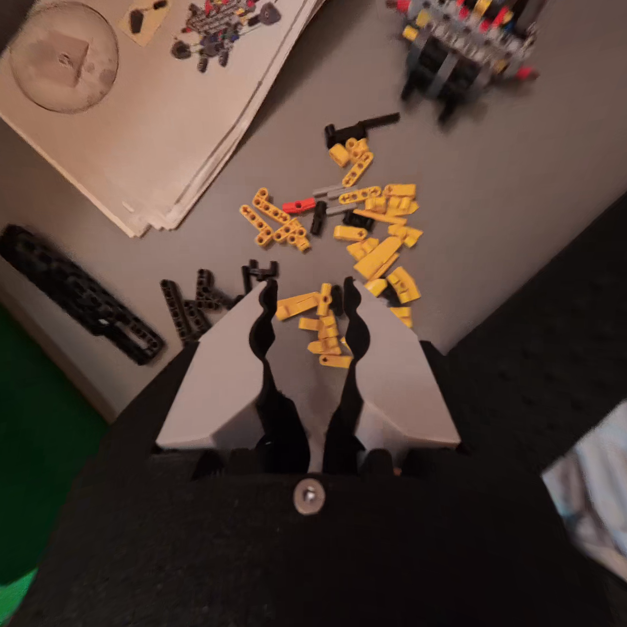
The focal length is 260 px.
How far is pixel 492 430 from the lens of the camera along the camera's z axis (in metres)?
0.07

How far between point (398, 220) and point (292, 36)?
0.14 metres

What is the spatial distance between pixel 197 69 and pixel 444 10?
176 millimetres

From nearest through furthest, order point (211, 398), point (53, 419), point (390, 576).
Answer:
point (390, 576)
point (211, 398)
point (53, 419)

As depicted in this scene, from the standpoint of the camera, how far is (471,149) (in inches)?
7.80

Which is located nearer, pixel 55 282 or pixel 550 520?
pixel 550 520

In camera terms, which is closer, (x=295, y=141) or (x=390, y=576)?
(x=390, y=576)

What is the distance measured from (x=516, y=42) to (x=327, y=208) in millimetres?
160

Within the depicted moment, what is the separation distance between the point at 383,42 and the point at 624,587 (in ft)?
1.56

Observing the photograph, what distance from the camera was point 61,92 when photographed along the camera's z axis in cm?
20.4

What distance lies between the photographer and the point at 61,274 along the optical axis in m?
0.19

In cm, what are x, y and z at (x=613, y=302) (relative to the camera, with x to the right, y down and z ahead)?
(19.8, -0.7, 17.4)

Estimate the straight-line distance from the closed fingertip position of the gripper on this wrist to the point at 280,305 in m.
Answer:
0.05

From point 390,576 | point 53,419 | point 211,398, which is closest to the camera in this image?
point 390,576

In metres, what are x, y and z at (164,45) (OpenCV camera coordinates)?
(-0.113, -0.203, 0.199)

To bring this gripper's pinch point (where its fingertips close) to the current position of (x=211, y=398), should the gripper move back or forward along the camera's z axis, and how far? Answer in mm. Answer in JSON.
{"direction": "back", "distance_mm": 80}

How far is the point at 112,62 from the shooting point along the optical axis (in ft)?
0.66

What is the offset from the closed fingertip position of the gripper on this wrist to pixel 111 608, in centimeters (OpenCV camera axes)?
(-2.9, 5.7, -11.5)

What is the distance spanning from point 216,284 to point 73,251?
0.12 meters

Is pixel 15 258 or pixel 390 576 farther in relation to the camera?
pixel 15 258

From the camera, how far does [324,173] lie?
0.20 metres

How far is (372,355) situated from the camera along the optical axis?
88 mm

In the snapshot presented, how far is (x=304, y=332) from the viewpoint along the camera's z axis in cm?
20.2

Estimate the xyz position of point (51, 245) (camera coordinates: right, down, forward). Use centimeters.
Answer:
(-20.6, -5.4, 20.7)

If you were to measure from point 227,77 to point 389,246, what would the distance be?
174 millimetres

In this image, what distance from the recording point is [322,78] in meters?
0.20

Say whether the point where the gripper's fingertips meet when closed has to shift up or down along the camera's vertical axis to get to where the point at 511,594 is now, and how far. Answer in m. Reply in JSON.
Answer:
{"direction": "down", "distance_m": 0.056}
